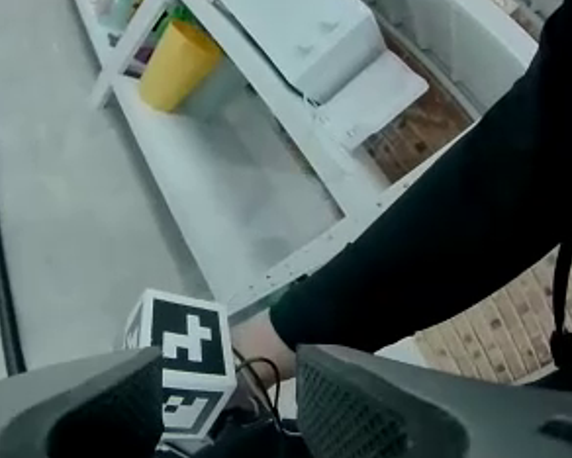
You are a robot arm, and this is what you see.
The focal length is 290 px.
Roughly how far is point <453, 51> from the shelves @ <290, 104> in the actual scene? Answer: roughly 59.1 cm
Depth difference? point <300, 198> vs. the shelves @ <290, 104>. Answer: roughly 79.0 cm
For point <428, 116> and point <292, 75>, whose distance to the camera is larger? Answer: point <428, 116>
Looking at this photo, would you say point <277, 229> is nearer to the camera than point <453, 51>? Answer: nope
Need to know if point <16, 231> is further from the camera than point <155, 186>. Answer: nope
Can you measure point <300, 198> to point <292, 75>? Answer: roughly 82.1 cm
